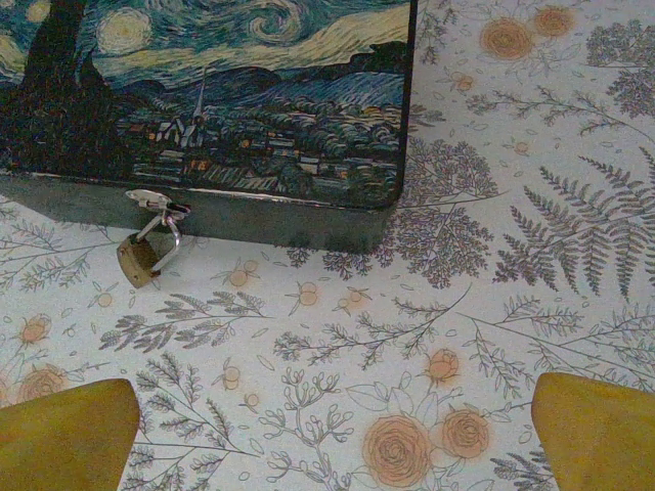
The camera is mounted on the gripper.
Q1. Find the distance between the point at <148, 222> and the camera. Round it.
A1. 25 cm

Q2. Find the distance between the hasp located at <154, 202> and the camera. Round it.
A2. 20 cm

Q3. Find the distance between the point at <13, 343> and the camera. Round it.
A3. 26 cm

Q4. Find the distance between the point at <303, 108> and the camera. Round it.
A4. 20 cm

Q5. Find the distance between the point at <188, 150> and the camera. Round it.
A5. 19 cm

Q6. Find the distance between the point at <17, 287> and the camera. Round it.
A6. 27 cm

